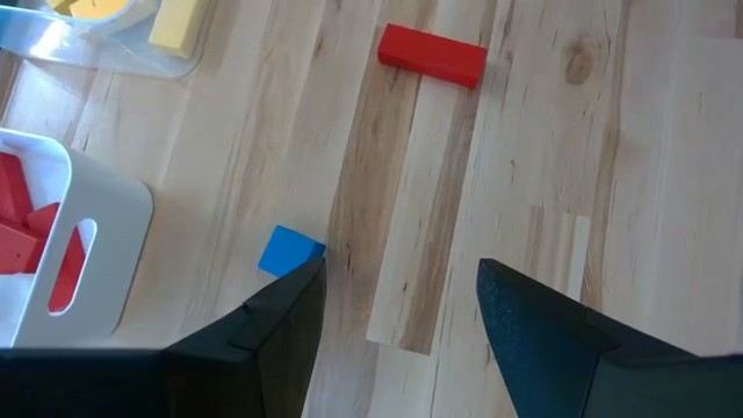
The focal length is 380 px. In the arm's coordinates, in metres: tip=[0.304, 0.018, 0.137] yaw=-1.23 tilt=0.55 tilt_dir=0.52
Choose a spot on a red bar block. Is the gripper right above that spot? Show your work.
Red bar block: pixel (21, 243)
Spot straight below the gripper: (414, 282)
Offset right in the picture ≈ -0.268 m
Offset up in the picture ≈ 0.027 m
Picture right, in the arm's axes = (cos(yaw), sin(yaw)) = (cos(-1.23), sin(-1.23)) = (0.334, -0.942)
Picture up, in the arm's axes = (-sin(yaw), cos(yaw)) = (0.942, 0.334)
Move = offset right × picture right + offset up × picture up = -0.268 × (0.334, -0.942) + 0.027 × (0.942, 0.334) = (-0.064, 0.261) m
Goal = tip + move = (0.304, 0.018) + (-0.064, 0.261) = (0.240, 0.279) m
Distance to move = √((-0.064)² + 0.261²) = 0.269 m
Lined up (within 0.02 m)? 0.269 ≥ 0.02, so no
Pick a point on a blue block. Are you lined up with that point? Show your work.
Blue block: pixel (293, 249)
Spot straight below the gripper: (414, 282)
Offset right in the picture ≈ -0.077 m
Offset up in the picture ≈ 0.022 m
Picture right, in the arm's axes = (cos(yaw), sin(yaw)) = (cos(-1.23), sin(-1.23)) = (0.334, -0.942)
Picture up, in the arm's axes = (-sin(yaw), cos(yaw)) = (0.942, 0.334)
Move = offset right × picture right + offset up × picture up = -0.077 × (0.334, -0.942) + 0.022 × (0.942, 0.334) = (-0.005, 0.080) m
Goal = tip + move = (0.304, 0.018) + (-0.005, 0.080) = (0.299, 0.098) m
Distance to move = √((-0.005)² + 0.080²) = 0.080 m
Lined up (within 0.02 m)? 0.080 ≥ 0.02, so no
